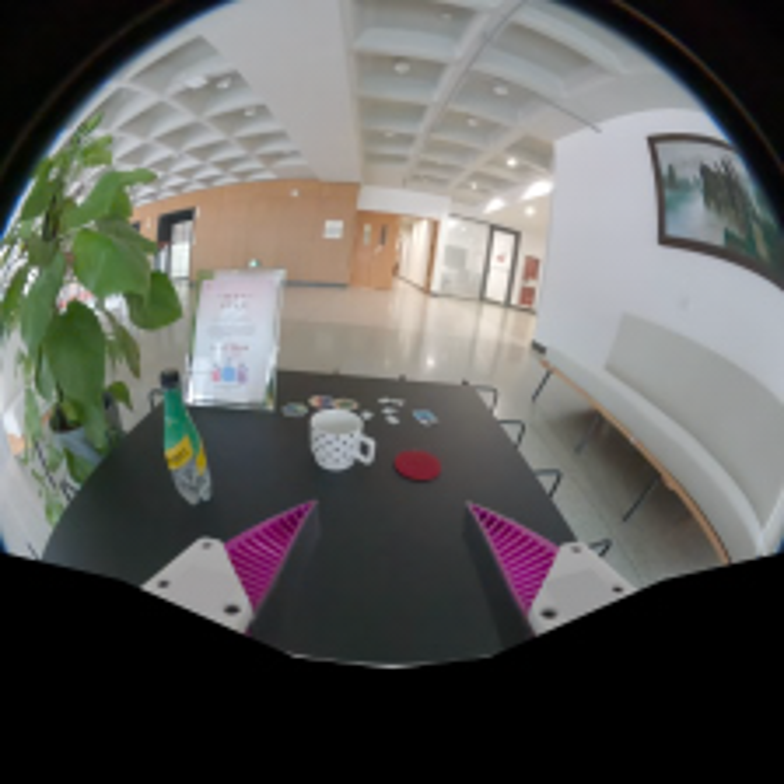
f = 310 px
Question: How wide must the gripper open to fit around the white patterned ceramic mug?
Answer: The white patterned ceramic mug: about 100 millimetres.

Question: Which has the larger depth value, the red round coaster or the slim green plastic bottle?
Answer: Looks like the red round coaster.

